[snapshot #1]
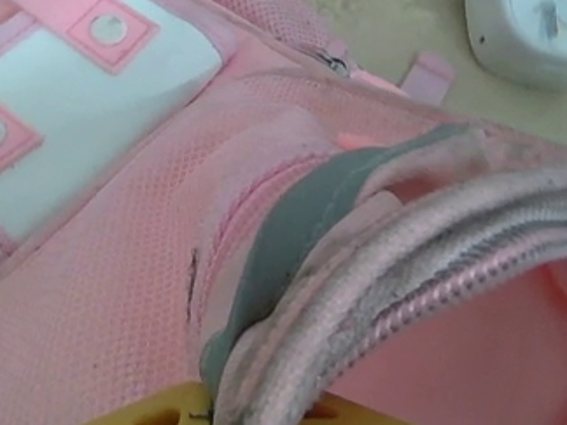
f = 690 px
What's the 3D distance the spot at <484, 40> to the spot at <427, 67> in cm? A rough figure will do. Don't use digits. four centimetres
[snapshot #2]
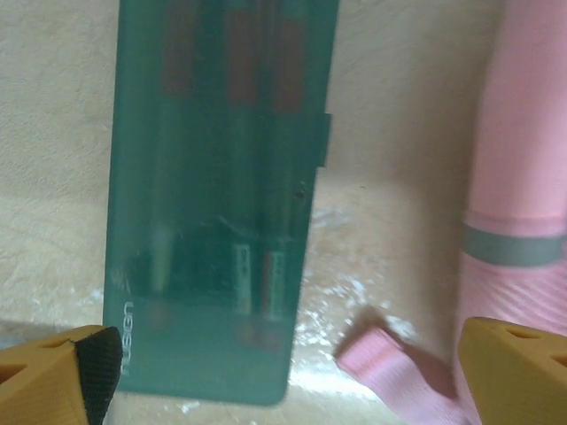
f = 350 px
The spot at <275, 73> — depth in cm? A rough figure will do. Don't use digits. eleven centimetres
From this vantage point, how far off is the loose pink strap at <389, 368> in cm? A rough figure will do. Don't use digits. fourteen centimetres
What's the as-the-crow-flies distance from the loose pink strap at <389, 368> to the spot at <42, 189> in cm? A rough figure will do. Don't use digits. sixteen centimetres
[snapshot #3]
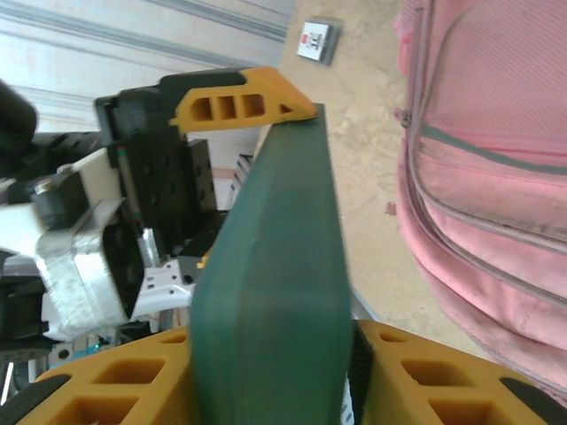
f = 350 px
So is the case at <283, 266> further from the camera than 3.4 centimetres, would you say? yes
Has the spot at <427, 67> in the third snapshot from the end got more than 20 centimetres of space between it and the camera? yes
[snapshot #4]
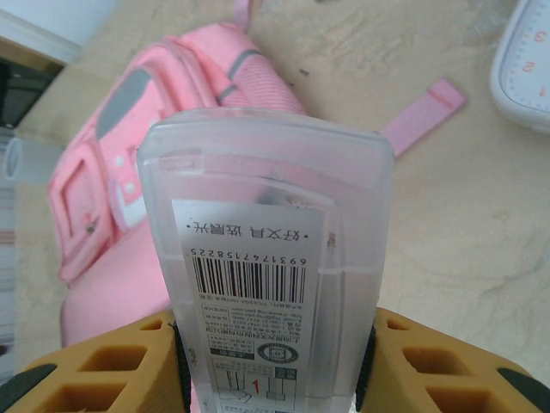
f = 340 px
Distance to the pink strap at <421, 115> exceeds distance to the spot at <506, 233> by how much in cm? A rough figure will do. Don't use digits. four centimetres
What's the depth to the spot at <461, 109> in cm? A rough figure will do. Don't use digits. twenty-three centimetres
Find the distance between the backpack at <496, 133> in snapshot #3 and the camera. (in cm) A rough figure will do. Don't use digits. twenty centimetres
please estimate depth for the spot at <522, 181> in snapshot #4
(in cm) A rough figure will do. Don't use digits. twenty-one centimetres
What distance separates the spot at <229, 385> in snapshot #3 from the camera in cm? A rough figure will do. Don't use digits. six centimetres
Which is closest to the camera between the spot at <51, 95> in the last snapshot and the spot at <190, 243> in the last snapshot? the spot at <190, 243> in the last snapshot
